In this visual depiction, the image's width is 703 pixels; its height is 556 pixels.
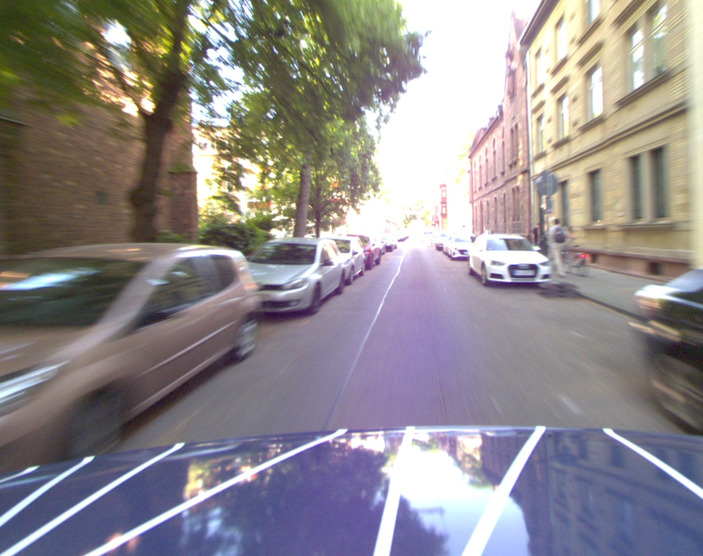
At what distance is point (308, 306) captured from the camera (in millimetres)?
7592

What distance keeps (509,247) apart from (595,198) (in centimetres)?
348

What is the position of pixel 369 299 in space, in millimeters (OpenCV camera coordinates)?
(562, 529, 9977)

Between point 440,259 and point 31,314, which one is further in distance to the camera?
point 440,259

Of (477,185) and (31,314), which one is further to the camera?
(477,185)

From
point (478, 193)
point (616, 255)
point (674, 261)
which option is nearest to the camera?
point (674, 261)

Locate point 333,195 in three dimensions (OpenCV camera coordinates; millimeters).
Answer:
(-1243, -6897, 32079)

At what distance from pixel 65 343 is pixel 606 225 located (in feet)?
43.8

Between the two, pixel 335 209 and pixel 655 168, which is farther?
pixel 335 209

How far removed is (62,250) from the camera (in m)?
16.4

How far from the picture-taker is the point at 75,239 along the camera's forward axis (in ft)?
55.6

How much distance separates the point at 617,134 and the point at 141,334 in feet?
41.0

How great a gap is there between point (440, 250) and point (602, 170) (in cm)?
1964

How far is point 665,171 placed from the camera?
8354 mm

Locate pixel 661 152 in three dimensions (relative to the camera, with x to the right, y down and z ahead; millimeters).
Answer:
(7853, -3122, 8299)

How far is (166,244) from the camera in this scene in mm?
12572

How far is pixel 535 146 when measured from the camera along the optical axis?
17895 mm

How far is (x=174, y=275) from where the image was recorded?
13.4 ft

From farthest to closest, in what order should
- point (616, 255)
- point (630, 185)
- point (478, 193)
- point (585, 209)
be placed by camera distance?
1. point (478, 193)
2. point (585, 209)
3. point (616, 255)
4. point (630, 185)

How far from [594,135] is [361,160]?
41.0 ft

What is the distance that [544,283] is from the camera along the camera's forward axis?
9629 millimetres

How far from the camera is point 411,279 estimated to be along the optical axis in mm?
13280

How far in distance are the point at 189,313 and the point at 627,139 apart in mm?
11572
